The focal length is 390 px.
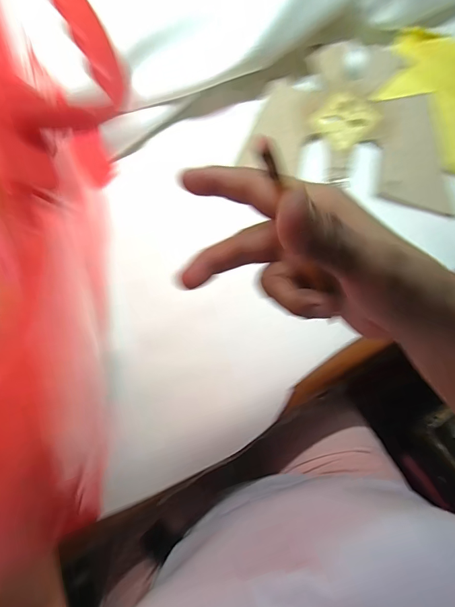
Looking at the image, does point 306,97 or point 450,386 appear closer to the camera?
point 450,386

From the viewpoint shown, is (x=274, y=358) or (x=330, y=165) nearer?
(x=274, y=358)

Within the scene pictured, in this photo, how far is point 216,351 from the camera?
15.93 inches

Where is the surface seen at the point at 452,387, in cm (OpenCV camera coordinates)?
(14.0, 5.3, 24.2)

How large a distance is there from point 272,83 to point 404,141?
0.181 m

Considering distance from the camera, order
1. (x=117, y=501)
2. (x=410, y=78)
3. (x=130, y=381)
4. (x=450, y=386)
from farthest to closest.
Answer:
(x=410, y=78), (x=130, y=381), (x=117, y=501), (x=450, y=386)

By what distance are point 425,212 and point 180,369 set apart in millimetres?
325

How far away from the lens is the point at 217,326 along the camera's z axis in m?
0.411

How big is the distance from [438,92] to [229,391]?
43.0 cm

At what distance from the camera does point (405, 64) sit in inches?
18.92

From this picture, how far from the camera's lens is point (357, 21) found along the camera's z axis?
494 mm

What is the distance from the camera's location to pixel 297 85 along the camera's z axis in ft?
1.622

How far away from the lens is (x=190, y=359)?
1.316ft

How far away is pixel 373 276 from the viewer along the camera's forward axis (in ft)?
0.531

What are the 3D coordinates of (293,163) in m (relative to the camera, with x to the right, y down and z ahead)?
(0.081, -0.172, 0.477)

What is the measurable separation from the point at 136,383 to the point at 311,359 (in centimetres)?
17.5

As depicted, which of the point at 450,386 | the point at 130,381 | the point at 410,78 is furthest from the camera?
the point at 410,78

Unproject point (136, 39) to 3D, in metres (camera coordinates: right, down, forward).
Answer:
(-0.098, -0.286, 0.420)

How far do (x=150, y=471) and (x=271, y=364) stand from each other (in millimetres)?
154

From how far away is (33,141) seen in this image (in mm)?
125

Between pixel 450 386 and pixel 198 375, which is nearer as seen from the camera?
pixel 450 386

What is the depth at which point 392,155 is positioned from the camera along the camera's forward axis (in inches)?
18.19

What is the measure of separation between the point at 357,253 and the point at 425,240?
0.340 m
